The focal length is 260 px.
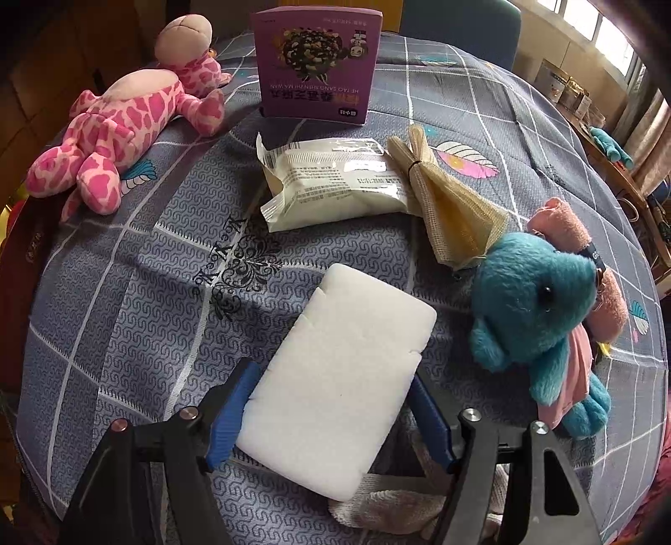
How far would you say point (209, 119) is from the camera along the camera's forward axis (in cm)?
16.6

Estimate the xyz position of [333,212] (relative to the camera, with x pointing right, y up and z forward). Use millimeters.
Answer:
(2, 46, 143)

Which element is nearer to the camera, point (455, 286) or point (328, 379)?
point (328, 379)

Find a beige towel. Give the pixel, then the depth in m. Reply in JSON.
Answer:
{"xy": [398, 503], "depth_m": 0.073}

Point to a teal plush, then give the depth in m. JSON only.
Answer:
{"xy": [532, 310], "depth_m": 0.088}

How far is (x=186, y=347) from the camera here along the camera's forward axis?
0.365 feet

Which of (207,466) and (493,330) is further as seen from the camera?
(493,330)

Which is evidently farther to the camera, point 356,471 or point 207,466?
point 356,471

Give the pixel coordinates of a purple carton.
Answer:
(314, 63)

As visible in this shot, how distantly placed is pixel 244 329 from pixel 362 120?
0.212m

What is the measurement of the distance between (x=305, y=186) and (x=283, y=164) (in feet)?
0.088

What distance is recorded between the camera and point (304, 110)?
7.77 inches

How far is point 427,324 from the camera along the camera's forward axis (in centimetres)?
10.9

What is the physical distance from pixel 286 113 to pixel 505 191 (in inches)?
8.70

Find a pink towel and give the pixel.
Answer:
(562,222)

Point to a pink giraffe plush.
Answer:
[121, 138]

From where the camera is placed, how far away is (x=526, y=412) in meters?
0.106

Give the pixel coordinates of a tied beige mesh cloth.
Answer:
[457, 209]

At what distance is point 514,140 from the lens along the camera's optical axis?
230 millimetres

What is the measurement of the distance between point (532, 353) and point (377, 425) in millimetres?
79

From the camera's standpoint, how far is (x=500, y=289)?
3.91 inches

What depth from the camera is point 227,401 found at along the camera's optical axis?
0.081 m

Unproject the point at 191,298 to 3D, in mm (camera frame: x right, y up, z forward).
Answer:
(-72, -3, 120)
